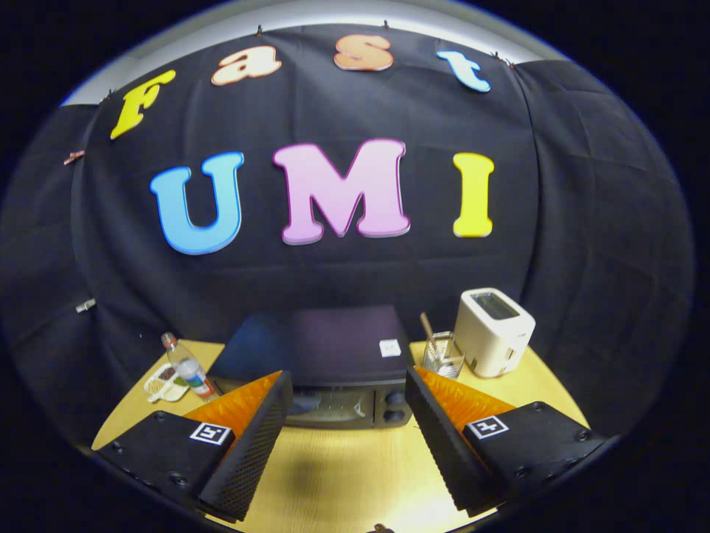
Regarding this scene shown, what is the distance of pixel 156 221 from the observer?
557 mm

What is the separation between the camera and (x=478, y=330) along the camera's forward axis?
0.463m

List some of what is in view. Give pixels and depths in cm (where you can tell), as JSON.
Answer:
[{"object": "wooden table", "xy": [342, 473]}, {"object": "clear glass container", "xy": [443, 354]}, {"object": "small pale dish", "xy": [164, 385]}, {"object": "toaster oven", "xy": [330, 369], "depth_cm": 31.1}, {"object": "clear plastic bottle", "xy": [187, 368]}]

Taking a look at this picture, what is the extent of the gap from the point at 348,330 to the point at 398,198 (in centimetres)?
44.7

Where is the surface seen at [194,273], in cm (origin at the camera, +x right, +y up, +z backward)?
(-51.2, -2.4, -63.9)

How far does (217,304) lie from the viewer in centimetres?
68.4

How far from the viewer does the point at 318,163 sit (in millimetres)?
588

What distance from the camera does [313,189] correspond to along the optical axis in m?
0.615

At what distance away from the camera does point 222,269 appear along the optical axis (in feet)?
2.135

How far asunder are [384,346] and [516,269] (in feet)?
2.410

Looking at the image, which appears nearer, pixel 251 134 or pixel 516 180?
pixel 251 134

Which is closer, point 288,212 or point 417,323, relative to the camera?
point 288,212

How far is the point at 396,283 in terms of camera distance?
738 mm

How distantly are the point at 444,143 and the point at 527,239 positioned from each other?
0.525 metres

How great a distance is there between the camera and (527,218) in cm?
71.6

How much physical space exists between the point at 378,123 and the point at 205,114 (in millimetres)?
537

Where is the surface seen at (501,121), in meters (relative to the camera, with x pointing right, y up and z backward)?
(0.551, 0.618, -0.582)

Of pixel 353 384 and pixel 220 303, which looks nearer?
pixel 353 384
